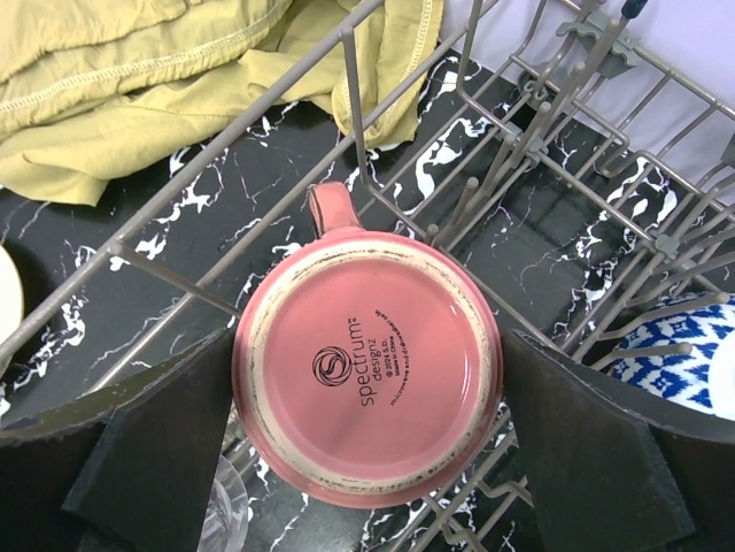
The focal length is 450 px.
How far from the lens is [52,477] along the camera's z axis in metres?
0.063

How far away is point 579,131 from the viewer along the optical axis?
0.322 metres

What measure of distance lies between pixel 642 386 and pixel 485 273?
0.117 metres

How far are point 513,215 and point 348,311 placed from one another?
21.1 centimetres

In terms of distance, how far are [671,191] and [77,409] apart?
35.9cm

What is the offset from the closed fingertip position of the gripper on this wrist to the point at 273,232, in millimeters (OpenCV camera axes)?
(-68, -53, 168)

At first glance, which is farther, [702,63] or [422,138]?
[422,138]

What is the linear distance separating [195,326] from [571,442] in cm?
26.5

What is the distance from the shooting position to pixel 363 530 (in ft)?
0.887

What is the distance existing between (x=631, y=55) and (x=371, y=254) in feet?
0.678

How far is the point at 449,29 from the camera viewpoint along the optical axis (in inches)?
12.72

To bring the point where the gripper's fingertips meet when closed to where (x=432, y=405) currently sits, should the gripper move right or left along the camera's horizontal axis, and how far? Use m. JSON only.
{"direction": "right", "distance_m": 0.020}

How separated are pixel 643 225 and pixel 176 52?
34.9 cm

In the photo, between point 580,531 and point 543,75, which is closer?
point 580,531

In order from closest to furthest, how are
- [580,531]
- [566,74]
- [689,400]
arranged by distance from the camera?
[580,531] < [689,400] < [566,74]

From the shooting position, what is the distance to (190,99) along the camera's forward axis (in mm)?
323

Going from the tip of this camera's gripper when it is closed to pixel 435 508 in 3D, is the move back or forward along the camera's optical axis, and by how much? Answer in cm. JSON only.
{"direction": "forward", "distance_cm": 11.6}

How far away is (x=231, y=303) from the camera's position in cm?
30.7

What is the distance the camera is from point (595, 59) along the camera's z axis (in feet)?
0.813

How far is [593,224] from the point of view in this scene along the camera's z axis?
1.015 ft

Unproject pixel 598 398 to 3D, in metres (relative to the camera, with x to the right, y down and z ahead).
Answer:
(0.044, 0.023, 0.087)

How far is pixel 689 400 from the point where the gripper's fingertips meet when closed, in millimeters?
160

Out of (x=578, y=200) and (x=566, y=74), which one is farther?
(x=578, y=200)

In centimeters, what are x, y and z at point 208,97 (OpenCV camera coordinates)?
(-11.9, -13.4, 32.5)

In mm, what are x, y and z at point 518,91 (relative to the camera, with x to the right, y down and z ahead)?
(109, -141, 332)

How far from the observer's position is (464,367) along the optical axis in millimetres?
139

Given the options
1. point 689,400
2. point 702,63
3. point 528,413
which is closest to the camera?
point 528,413
